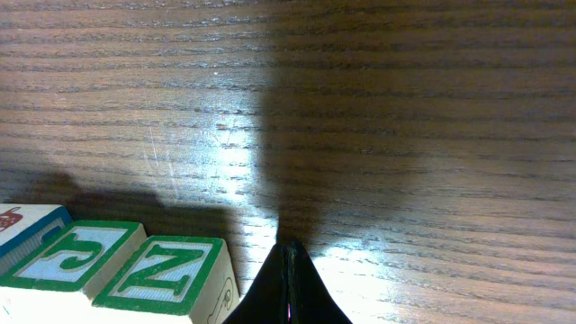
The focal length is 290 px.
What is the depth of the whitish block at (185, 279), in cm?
8.6
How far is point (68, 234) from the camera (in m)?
0.10
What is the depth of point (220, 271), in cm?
9.1
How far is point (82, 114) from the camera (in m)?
0.08
